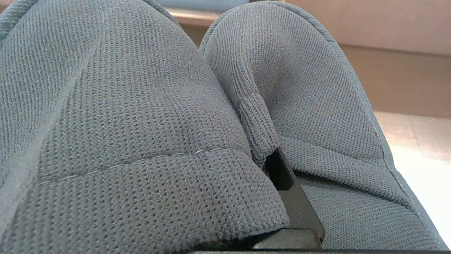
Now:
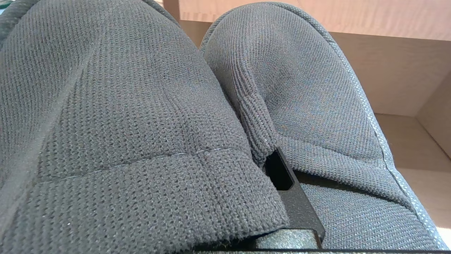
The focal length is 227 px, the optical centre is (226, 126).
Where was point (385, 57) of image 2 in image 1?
out of view
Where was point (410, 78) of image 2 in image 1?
out of view
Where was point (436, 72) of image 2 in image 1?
out of view
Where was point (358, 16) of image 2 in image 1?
out of view
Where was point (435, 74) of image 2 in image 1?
out of view
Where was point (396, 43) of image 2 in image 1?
out of view
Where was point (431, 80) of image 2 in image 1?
out of view
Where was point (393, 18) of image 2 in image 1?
out of view
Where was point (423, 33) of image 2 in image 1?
out of view
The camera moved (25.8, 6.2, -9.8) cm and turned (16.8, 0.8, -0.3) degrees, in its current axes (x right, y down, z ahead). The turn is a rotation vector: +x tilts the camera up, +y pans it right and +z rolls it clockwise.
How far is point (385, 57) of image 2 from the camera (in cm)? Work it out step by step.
Same point in image 1: out of view, so can't triangulate
Depth ≈ 104.5 cm
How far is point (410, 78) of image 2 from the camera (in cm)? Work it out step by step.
Same point in image 1: out of view, so can't triangulate
Depth ≈ 109.9 cm
